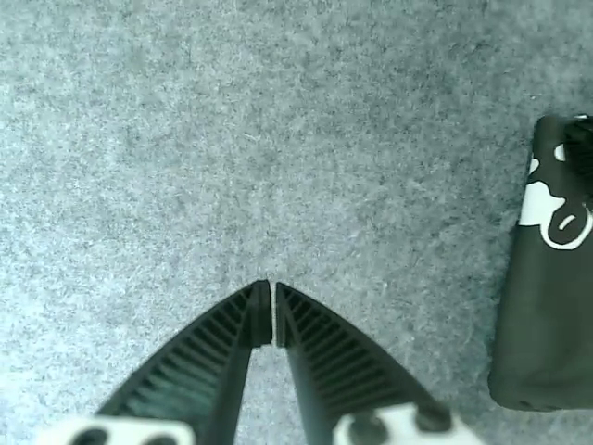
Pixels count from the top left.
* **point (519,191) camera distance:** 22 cm.
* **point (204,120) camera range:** 22 cm.
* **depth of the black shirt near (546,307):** 23 cm.
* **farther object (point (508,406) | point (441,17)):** Point (508,406).
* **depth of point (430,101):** 21 cm.
